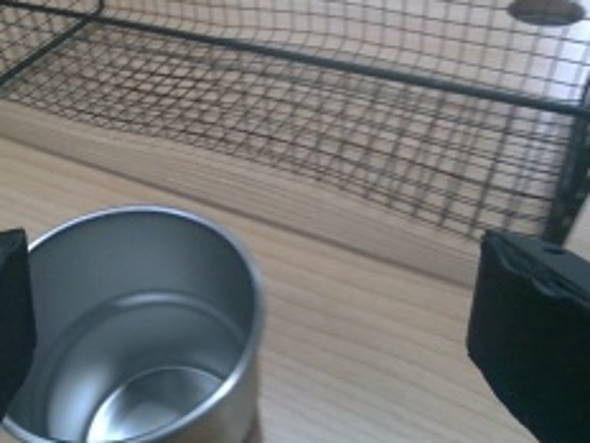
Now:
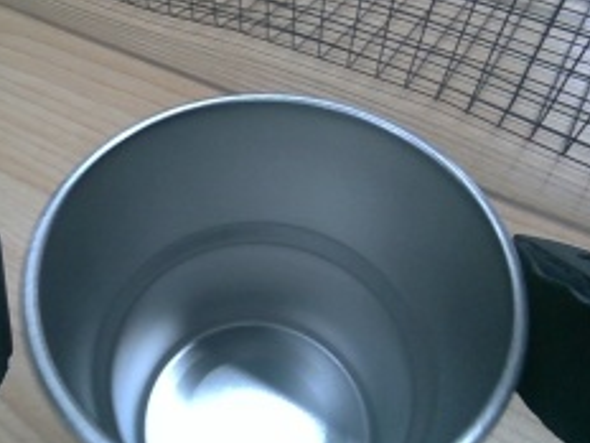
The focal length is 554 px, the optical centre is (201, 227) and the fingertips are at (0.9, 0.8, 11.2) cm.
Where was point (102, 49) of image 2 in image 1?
[62, 161]
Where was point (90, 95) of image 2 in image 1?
[50, 199]
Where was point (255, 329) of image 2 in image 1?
[168, 372]
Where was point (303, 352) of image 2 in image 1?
[203, 385]
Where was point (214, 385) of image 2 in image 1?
[139, 416]
